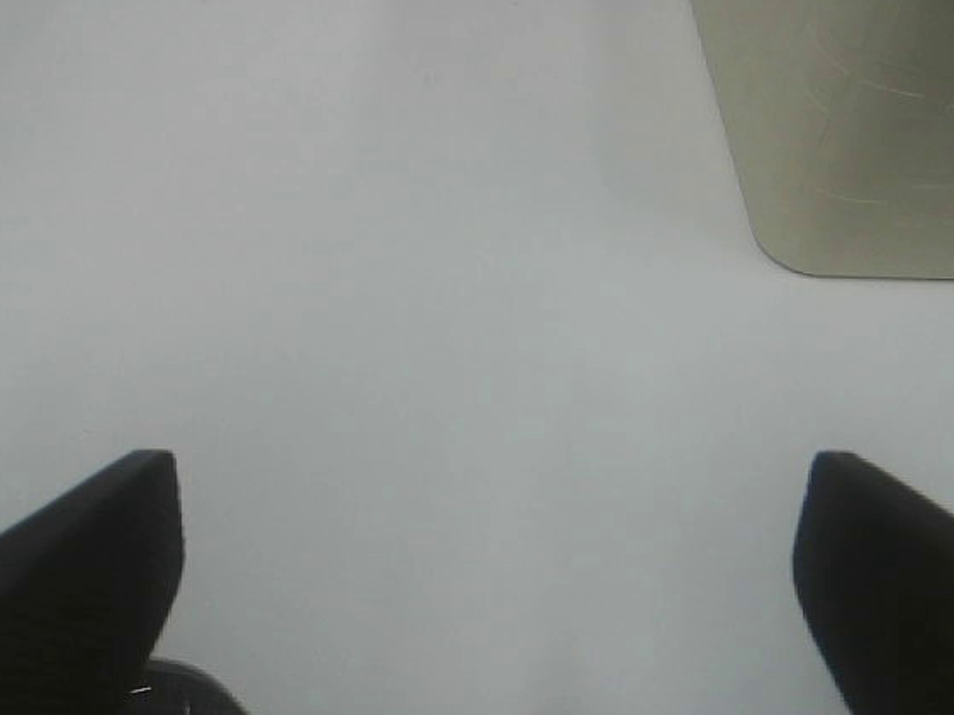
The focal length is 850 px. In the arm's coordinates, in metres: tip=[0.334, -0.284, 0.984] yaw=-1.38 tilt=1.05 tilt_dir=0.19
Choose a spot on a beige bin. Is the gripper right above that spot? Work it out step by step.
Beige bin: pixel (871, 102)
Going straight down, the gripper lands: below the image
Offset right in the image ≈ 0.172 m
Offset up in the image ≈ 0.249 m
Image right, in the arm's axes = (cos(yaw), sin(yaw)) = (cos(-1.38), sin(-1.38)) = (0.190, -0.982)
Image up, in the arm's axes = (-sin(yaw), cos(yaw)) = (0.982, 0.190)
Move = offset right × image right + offset up × image up = 0.172 × (0.190, -0.982) + 0.249 × (0.982, 0.190) = (0.277, -0.122) m
New position = tip + move = (0.334, -0.284) + (0.277, -0.122) = (0.611, -0.406) m
Distance to move = √(0.277² + (-0.122)²) = 0.303 m
Lined up (within 0.02 m)? 0.303 ≥ 0.02, so no
